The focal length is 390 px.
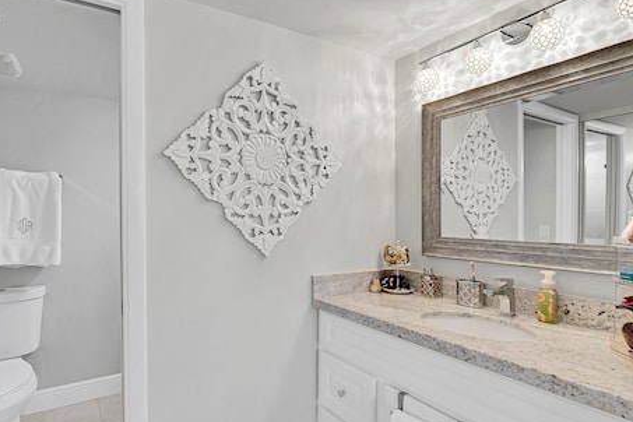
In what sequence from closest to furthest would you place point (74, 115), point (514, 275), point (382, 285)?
point (514, 275), point (382, 285), point (74, 115)

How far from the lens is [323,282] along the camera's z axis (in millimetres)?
1884

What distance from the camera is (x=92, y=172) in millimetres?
2611

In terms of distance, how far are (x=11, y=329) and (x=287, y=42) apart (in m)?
2.30

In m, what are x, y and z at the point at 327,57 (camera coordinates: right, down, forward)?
(0.04, -0.74, 1.97)

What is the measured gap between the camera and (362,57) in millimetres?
2108

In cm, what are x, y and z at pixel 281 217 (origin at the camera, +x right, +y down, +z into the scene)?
(-17, 3, 175)

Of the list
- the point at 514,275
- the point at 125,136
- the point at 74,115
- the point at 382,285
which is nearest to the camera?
the point at 125,136

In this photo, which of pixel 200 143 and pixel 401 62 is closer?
pixel 200 143

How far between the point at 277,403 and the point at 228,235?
0.82 metres

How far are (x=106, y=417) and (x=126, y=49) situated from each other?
7.59 feet

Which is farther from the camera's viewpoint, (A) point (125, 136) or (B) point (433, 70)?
(B) point (433, 70)

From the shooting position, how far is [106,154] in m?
2.67

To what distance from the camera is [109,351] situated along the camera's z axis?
2.66 m

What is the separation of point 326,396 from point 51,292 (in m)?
2.00

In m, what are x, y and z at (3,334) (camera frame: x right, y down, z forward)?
(-1.90, 0.75, 2.12)

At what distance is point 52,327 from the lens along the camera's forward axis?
2.45 metres

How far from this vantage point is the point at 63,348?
8.17 ft

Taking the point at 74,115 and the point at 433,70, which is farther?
the point at 74,115

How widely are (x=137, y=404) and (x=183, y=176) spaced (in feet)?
2.94

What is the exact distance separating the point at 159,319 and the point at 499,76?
1739 mm

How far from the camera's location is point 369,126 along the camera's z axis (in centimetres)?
212

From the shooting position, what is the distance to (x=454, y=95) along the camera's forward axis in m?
1.95
